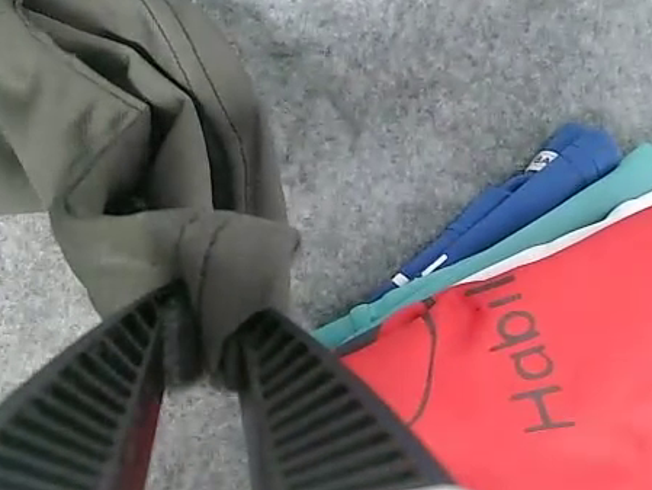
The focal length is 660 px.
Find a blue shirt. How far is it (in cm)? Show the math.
Position in the image: (529, 202)
Edges: (391, 279), (608, 134)
Apparent size = √((608 - 391)² + (279 - 134)²) = 261 px
Real size ≈ 10.1 cm
Depth = focal length × real size / apparent size = 660 × 10.1 / 261 = 25.5 cm
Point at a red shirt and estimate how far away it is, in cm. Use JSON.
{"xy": [587, 429], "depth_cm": 22.3}
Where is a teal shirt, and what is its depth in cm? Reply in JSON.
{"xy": [630, 173], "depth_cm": 25.3}
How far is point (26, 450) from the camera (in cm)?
8.7
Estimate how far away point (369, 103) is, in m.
0.265
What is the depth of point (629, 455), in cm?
22.5
